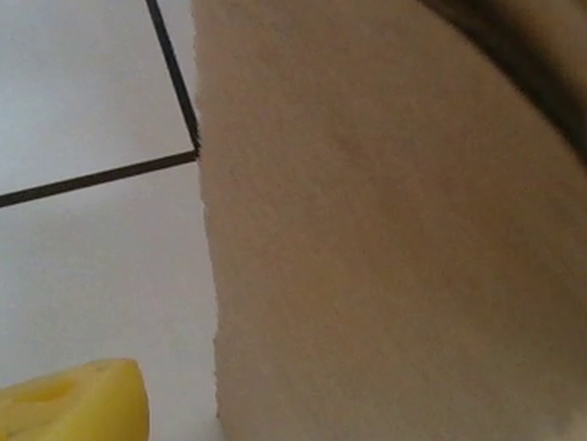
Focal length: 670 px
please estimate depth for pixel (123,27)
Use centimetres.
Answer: ~22.6 centimetres
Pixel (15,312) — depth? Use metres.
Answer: ~0.185 metres
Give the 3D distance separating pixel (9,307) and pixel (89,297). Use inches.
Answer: ~0.8 inches
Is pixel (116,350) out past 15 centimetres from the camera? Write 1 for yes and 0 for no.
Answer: 1
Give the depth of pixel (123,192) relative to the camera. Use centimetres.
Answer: ~20.2 centimetres
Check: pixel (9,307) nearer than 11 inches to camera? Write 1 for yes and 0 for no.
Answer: 1
